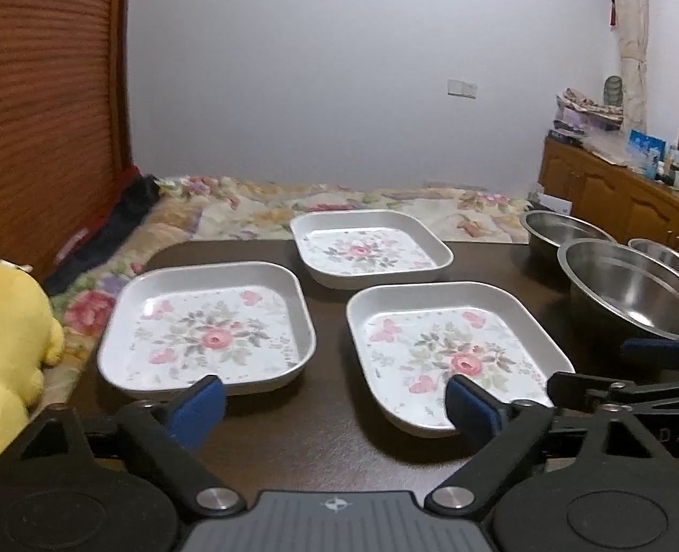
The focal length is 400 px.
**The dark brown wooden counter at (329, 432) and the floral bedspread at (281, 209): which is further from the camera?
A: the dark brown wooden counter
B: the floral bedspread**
B: the floral bedspread

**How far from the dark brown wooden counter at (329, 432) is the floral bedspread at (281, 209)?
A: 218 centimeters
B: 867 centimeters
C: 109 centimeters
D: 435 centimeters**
C: 109 centimeters

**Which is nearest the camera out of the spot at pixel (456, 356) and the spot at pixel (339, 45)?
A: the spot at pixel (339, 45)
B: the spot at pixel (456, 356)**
B: the spot at pixel (456, 356)

